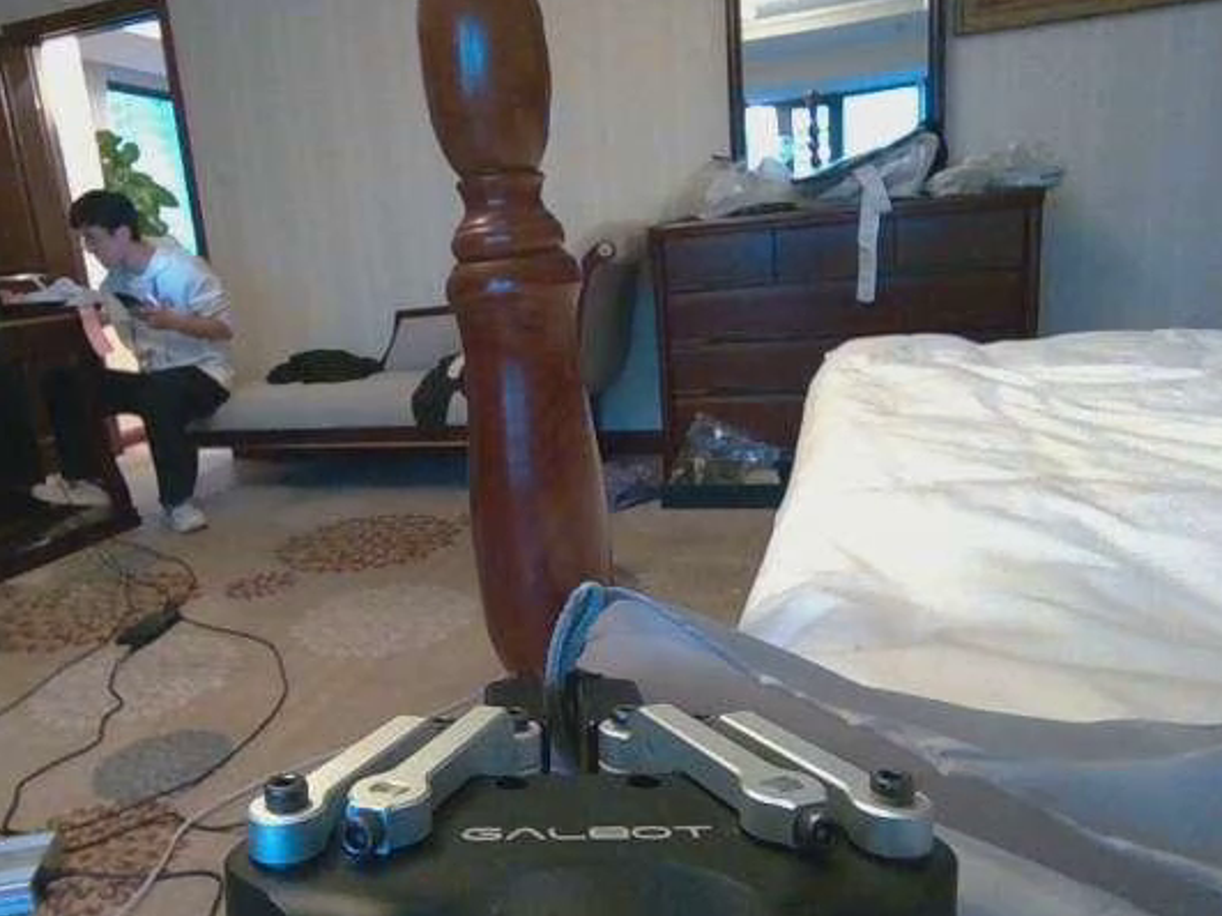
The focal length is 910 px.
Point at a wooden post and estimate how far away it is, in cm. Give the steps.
Location: (539, 516)
Edges: (453, 303), (576, 290)
Apparent span = √((576 - 453)² + (303 - 290)²) = 124 px
Actual span ≈ 8.3 cm
Depth = focal length × actual span / apparent span = 910 × 8.3 / 124 = 60.9 cm
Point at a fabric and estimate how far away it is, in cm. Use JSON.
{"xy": [176, 281], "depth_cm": 326.7}
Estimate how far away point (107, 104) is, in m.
4.549
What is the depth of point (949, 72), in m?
3.019
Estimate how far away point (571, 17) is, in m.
3.364
